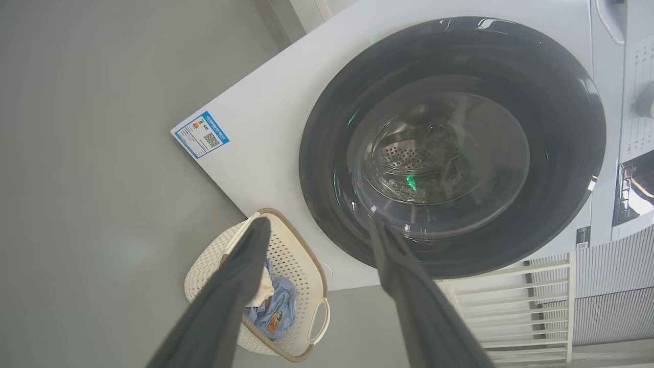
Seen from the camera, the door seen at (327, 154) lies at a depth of 0.43 meters.
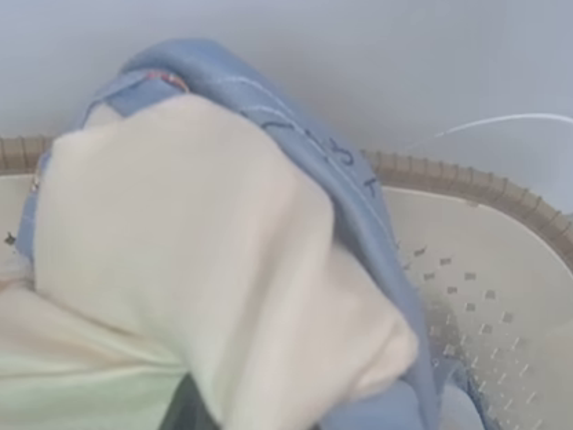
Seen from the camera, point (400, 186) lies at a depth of 0.28 meters.
